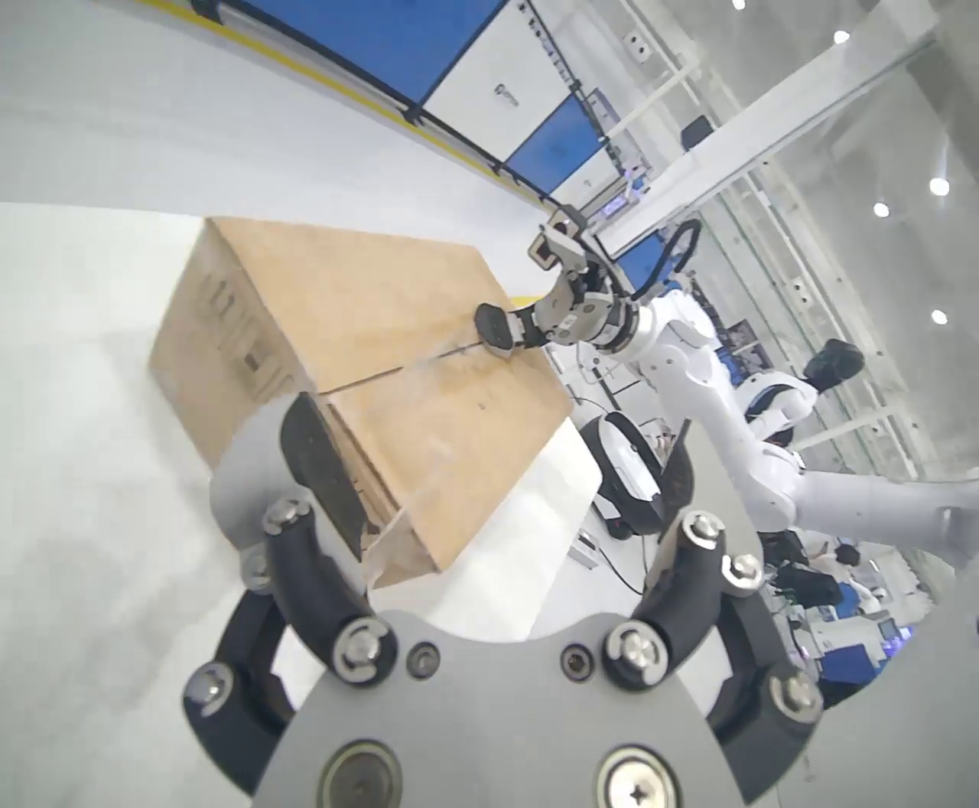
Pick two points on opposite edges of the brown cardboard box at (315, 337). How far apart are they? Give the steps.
Physical size: about 26.0 cm
Endpoints: (193, 253), (518, 478)
Size in pixels = sqrt((518 - 193)^2 + (478 - 253)^2) = 395 px
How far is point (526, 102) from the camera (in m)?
3.16
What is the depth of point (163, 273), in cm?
31.1
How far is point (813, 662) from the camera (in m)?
3.92
